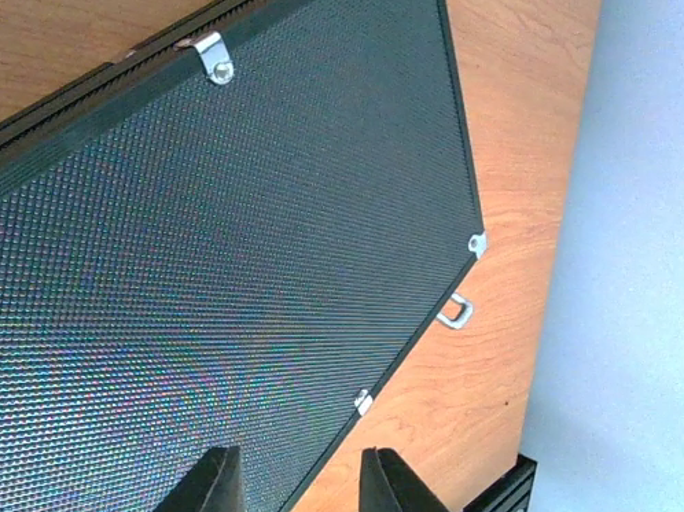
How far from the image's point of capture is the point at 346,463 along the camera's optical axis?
0.394 m

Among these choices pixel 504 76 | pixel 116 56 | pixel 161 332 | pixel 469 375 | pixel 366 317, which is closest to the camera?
pixel 161 332

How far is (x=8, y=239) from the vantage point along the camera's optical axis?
0.457 ft

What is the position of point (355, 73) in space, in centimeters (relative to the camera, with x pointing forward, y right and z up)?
(23.9, 0.5, 7.9)

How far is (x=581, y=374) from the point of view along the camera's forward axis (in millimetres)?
728

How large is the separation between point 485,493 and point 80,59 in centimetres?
67.8

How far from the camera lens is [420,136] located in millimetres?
288

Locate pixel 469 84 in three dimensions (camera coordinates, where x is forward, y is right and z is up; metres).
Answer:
(0.437, 0.099, 0.134)

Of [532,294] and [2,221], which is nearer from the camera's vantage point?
[2,221]

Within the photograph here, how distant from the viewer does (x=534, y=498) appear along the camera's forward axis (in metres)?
0.780

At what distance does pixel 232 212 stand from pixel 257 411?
0.088 m

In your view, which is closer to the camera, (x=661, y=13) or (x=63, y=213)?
(x=63, y=213)

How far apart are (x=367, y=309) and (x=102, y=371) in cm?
14.6

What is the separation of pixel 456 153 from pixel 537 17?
0.267 meters

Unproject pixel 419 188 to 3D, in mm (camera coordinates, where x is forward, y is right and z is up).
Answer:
(297, 41, 36)

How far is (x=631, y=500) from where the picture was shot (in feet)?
2.299

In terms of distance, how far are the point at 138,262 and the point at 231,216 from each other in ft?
0.135

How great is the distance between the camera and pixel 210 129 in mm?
186

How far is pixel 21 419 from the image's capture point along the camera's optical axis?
148 mm

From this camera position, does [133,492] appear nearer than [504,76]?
Yes

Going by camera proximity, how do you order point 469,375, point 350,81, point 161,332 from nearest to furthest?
point 161,332 → point 350,81 → point 469,375

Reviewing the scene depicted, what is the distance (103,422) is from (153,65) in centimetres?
11.8

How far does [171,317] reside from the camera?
0.184 metres
